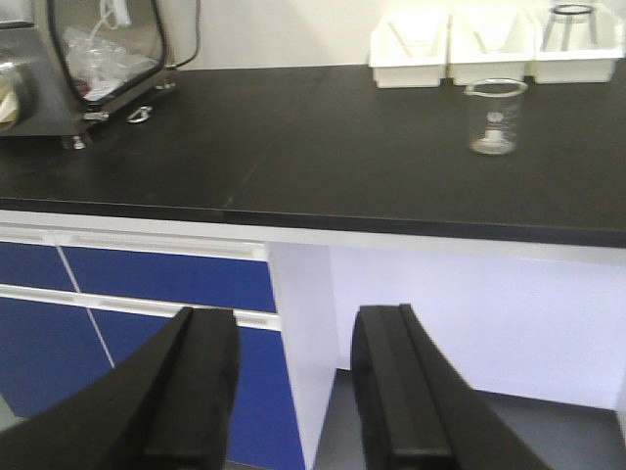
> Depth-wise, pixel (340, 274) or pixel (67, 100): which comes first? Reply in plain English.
It looks like pixel (67, 100) is nearer.
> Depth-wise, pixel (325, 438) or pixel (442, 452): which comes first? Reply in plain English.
It looks like pixel (442, 452) is nearer.
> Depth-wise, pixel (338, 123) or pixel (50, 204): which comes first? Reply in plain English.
It looks like pixel (50, 204) is nearer.
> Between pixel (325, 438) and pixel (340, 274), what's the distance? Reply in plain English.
approx 38.1cm
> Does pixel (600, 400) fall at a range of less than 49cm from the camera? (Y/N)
N.
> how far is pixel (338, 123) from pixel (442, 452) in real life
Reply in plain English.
Straight line: 84.5cm.
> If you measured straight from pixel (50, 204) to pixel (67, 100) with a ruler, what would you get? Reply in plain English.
22.4cm or so.
